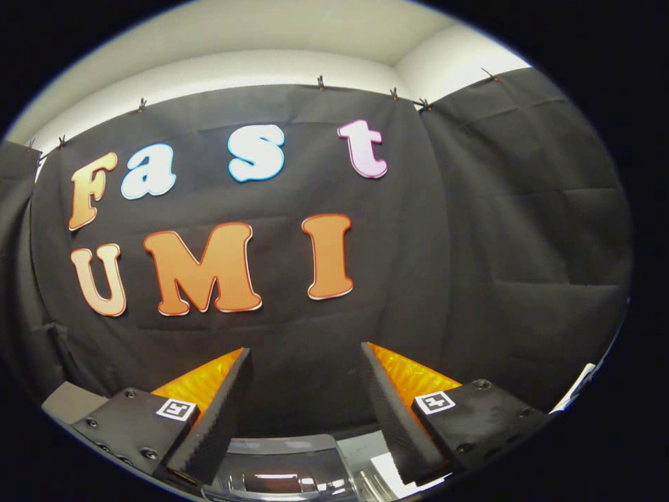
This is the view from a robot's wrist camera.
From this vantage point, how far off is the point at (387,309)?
Depth: 84.5 centimetres.
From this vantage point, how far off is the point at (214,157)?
Depth: 65.4 centimetres.
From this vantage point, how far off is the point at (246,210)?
Depth: 68.7 centimetres.
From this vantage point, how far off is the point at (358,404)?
Depth: 84.3 centimetres.
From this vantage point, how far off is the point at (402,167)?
Depth: 85.6 centimetres.
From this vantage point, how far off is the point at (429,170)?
Depth: 90.0 centimetres.
